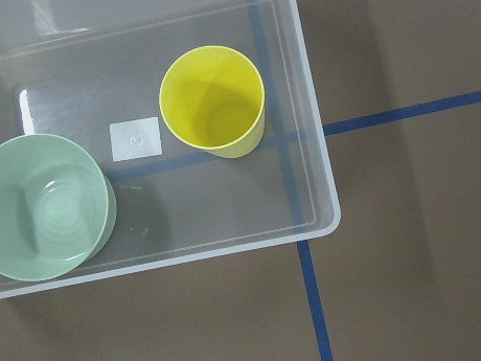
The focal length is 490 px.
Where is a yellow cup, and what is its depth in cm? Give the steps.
Position in the image: (211, 94)
Endpoints: (159, 102), (264, 102)
Size in the image = 264 − 159 = 105 px
Actual size ≈ 8.6 cm
Distance = focal length × actual size / size in the image = 490 × 8.6 / 105 = 40.1 cm
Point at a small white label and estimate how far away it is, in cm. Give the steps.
Position in the image: (134, 138)
Endpoints: (110, 143), (159, 135)
Size in the image = √((159 − 110)² + (143 − 135)²) = 50 px
Actual size ≈ 4.4 cm
Distance = focal length × actual size / size in the image = 490 × 4.4 / 50 = 43.1 cm
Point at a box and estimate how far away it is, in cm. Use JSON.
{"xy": [69, 44], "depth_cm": 44.6}
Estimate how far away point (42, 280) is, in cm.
38.8
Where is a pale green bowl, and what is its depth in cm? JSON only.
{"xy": [39, 204], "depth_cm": 43.2}
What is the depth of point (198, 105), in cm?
40.9
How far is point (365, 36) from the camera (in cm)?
43.4
